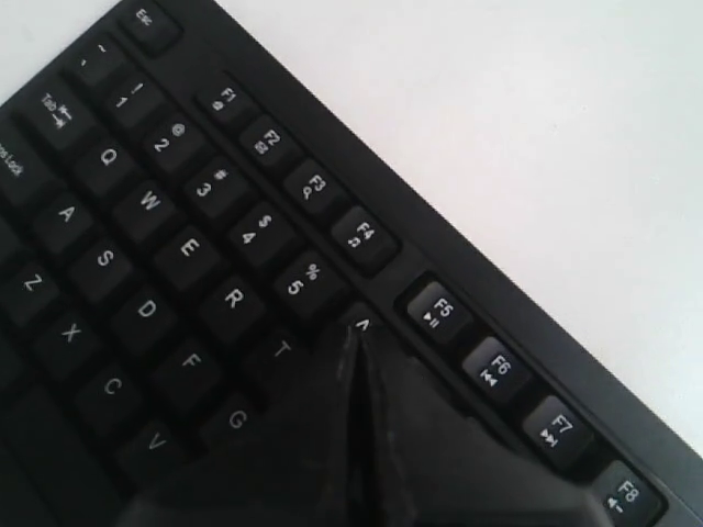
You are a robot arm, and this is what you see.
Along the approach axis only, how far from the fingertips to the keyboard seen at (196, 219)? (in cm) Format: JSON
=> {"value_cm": 4.1}
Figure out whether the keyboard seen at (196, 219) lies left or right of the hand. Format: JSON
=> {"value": "left"}
